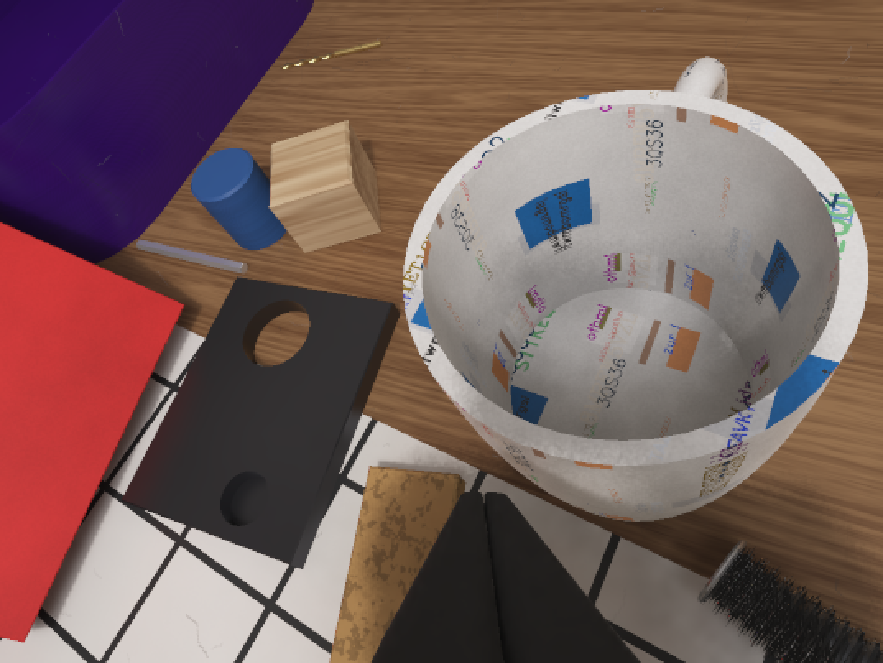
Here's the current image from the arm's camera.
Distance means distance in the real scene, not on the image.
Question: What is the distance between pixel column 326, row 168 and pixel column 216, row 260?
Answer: 7 cm

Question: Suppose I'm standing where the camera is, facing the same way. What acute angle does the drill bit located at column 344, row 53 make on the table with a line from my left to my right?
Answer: 1 degree

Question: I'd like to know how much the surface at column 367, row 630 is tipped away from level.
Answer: 0 degrees

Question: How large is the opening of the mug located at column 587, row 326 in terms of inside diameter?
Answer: 9 cm

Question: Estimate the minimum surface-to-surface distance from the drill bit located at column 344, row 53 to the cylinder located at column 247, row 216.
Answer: 9 cm

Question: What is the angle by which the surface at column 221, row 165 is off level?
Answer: 0 degrees

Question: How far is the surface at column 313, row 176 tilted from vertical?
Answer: 90 degrees

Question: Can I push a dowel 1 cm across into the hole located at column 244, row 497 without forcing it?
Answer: yes

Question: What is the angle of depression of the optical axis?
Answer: 58 degrees

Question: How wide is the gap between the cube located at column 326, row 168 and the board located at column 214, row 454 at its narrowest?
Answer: 2 cm

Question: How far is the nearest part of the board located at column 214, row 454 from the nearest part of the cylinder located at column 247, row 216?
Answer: 2 cm

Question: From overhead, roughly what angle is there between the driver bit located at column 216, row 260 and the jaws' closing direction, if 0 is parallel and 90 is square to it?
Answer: 21 degrees

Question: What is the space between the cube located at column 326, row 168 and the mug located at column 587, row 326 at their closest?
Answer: 8 cm

